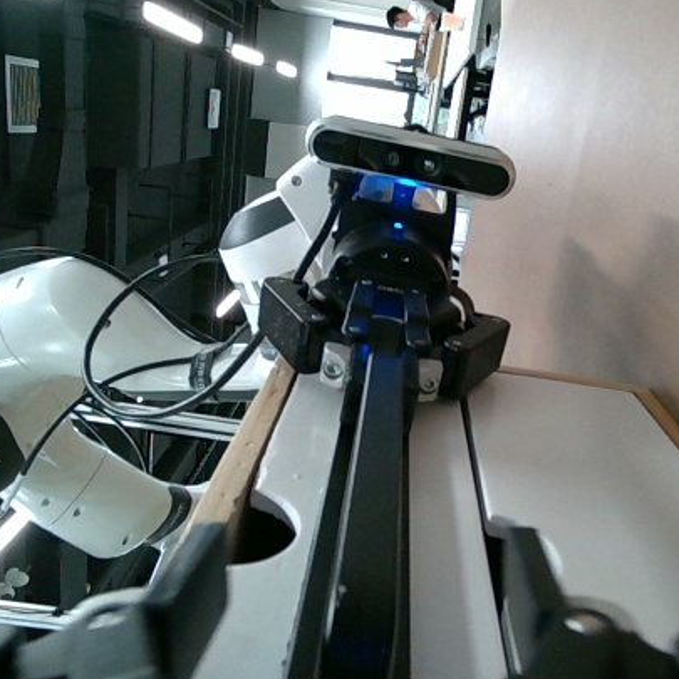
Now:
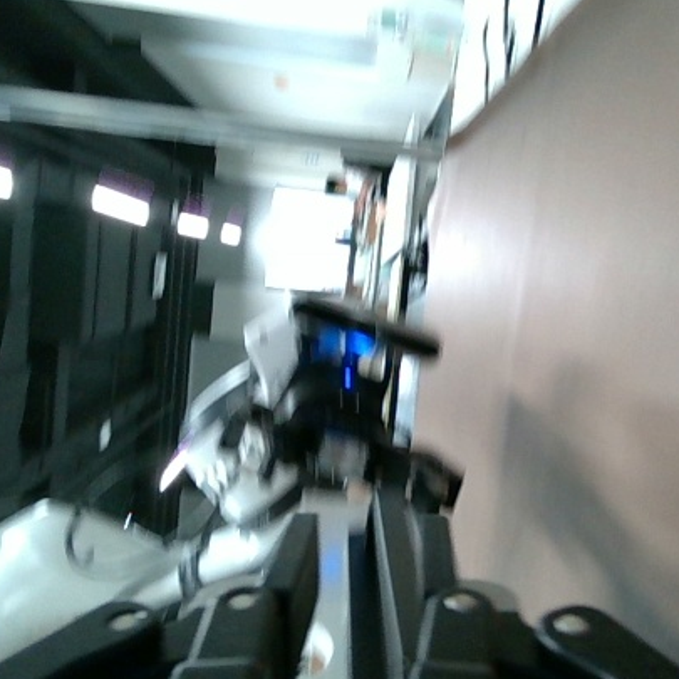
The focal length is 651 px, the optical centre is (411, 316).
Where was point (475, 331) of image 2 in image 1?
[553, 67]
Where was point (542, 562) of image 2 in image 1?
[620, 250]
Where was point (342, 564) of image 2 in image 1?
moved
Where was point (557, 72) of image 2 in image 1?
out of view
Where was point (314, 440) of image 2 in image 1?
moved
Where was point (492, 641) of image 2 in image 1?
on the gripper
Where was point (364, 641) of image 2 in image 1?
on the gripper
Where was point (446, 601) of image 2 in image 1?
on the gripper
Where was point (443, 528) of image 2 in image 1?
on the gripper
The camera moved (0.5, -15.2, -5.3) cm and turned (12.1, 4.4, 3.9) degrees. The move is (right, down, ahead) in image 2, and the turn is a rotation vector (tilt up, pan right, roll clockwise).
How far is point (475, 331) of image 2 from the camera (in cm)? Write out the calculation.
Match in image 1: (553, 67)
Lens distortion: small
With the camera's turn undone = (553, 67) rotated by (-12.1, -4.4, -3.9) degrees = (483, 210)
Disparity in y = 210 - 331 = -121 px
Pixels from centre = 210 - 316 = -106 px
Depth = (focal length * move down - pixels from centre * move ahead) / disparity = (651 * (-15.2) - (-106) * (-5.3)) / (-121) = (-9895.2 - 561.8) / (-121) = -10457 / (-121) = 86.4 cm
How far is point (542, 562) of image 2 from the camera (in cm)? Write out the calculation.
Match in image 1: (620, 250)
Lens distortion: small
With the camera's turn undone = (620, 250) rotated by (-12.1, -4.4, -3.9) degrees = (566, 376)
Disparity in y = 376 - 562 = -186 px
Pixels from centre = 376 - 316 = 60 px
Depth = (focal length * move down - pixels from centre * move ahead) / disparity = (651 * (-15.2) - 60 * (-5.3)) / (-186) = (-9895.2 - (-318)) / (-186) = -9577.2 / (-186) = 51.5 cm
